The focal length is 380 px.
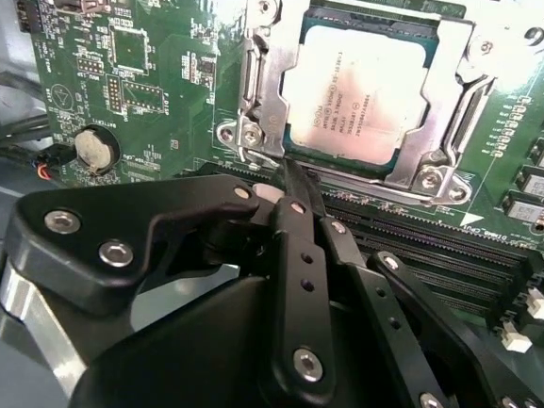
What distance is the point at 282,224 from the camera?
0.11 metres

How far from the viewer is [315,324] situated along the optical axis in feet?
0.24

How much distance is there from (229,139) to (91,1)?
0.242ft

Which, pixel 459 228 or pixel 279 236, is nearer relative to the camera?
pixel 279 236

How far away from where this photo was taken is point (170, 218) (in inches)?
3.53

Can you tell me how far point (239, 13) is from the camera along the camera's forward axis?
133mm

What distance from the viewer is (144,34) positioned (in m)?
0.15

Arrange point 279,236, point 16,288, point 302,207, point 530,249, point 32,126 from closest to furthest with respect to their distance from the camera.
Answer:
1. point 16,288
2. point 279,236
3. point 302,207
4. point 530,249
5. point 32,126

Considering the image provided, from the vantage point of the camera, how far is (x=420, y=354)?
8.1 centimetres

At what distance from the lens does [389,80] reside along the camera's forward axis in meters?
0.12

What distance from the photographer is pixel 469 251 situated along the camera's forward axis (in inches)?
5.96

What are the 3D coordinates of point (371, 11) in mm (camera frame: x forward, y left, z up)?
(115, -31, 60)

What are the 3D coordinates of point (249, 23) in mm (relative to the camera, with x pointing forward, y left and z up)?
(128, 8, 63)

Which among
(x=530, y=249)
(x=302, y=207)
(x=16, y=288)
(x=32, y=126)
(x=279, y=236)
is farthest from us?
(x=32, y=126)

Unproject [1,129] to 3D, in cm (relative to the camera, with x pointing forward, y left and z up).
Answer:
(20.8, 15.4, 4.2)

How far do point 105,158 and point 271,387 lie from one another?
152 millimetres

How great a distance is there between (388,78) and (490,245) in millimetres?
80

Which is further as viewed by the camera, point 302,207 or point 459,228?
point 459,228

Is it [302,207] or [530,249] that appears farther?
[530,249]

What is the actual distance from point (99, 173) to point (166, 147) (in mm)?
41

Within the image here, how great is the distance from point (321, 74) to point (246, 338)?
92mm

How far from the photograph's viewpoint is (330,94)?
13.1 centimetres

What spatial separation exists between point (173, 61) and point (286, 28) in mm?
51
